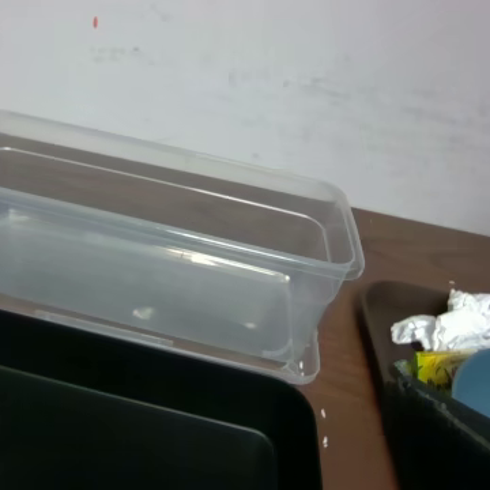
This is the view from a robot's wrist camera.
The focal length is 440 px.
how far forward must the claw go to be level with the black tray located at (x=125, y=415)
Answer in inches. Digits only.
5.1
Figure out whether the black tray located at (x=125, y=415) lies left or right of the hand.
left
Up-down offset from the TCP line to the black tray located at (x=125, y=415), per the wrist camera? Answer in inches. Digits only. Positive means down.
5.7
